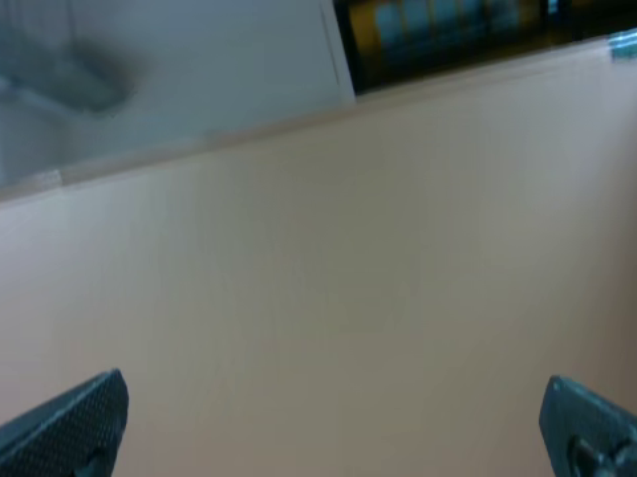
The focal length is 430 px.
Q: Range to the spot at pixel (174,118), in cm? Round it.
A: 224 centimetres.
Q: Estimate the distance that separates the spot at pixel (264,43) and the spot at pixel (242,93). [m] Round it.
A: Straight line: 0.28 metres.
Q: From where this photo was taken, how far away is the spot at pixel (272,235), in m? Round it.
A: I'd estimate 0.71 metres.
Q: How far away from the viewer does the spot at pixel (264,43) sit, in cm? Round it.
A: The depth is 218 centimetres.
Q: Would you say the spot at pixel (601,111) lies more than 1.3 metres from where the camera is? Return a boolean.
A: false
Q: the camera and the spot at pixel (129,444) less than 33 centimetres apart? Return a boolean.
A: false
